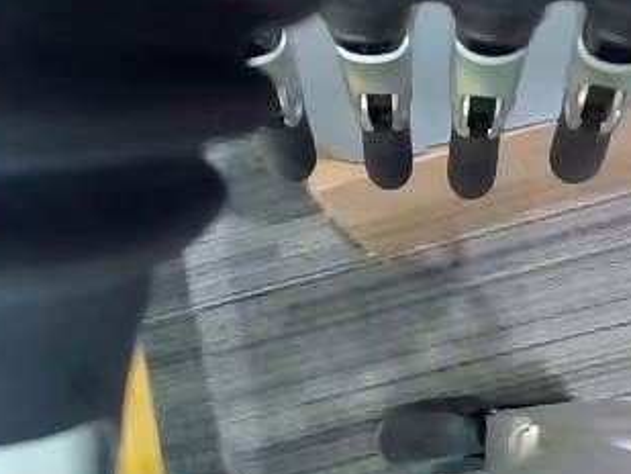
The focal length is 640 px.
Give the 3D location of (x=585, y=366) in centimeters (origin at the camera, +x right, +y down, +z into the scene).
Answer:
(24.4, 11.7, 55.1)

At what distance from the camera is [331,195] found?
45.1cm

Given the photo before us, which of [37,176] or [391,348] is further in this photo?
[391,348]

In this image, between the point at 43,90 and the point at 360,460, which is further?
the point at 360,460

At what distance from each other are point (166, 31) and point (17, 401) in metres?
0.041

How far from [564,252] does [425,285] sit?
13.3cm

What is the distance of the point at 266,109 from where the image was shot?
0.245 feet

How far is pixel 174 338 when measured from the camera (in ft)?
2.111

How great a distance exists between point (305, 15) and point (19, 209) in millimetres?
37

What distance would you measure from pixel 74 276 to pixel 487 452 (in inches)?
19.97

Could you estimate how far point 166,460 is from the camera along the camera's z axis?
0.627m

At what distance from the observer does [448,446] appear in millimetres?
536

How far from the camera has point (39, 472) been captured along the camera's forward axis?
0.272 ft

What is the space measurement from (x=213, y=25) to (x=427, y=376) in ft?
1.798

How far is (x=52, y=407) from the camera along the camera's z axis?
0.237 ft

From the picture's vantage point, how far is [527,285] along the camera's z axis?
0.578 meters

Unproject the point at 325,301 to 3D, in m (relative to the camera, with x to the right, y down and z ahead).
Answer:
(0.011, 0.062, 0.612)

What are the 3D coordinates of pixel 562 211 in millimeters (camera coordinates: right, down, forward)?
(230, -24, 581)

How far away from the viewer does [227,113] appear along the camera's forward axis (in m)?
0.067
